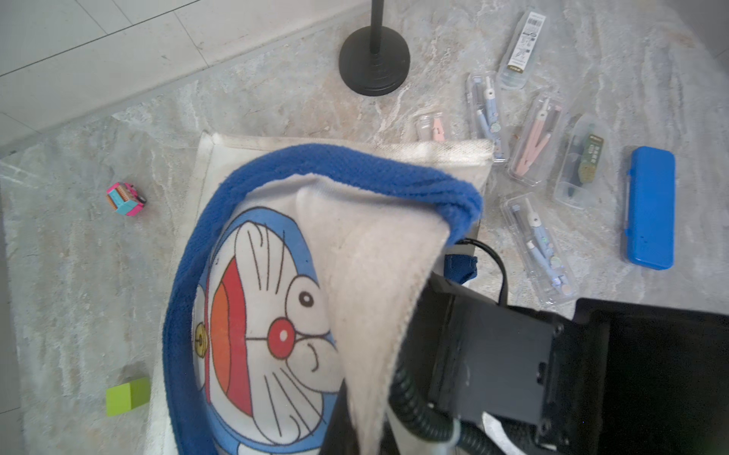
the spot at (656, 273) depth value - 331 millimetres.
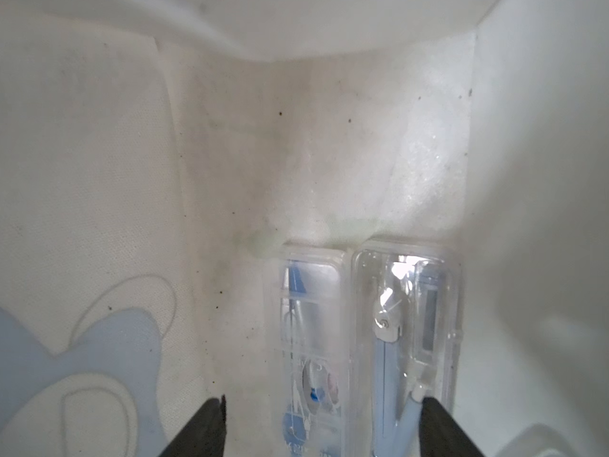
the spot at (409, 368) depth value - 140 millimetres.
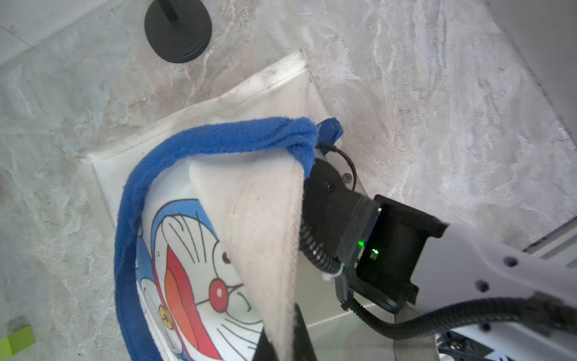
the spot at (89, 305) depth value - 331 millimetres.
